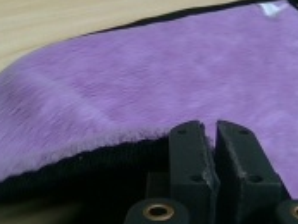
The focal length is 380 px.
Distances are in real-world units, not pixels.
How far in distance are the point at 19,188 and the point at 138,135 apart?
0.162 feet

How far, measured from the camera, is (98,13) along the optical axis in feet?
0.928

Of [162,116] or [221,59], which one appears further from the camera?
[221,59]

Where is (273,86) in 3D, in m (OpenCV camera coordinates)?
(0.095, -0.019, 0.281)

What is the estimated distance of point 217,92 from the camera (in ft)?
0.840

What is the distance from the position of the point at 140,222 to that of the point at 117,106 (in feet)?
0.493

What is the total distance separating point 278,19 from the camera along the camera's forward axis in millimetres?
352

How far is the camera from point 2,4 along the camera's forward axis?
0.256 metres

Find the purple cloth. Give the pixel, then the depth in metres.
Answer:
(224, 83), 0.265 metres

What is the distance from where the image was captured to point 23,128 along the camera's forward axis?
0.588 feet

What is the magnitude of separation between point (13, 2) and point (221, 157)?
216 millimetres

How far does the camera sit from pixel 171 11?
0.316m

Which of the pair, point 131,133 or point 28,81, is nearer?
point 131,133

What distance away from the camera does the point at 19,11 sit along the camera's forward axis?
25.7cm

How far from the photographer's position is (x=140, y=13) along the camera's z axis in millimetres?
299

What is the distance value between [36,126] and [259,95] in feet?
0.526

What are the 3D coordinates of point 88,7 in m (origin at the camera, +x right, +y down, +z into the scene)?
(-0.044, -0.077, 0.283)

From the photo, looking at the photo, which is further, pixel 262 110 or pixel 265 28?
pixel 265 28
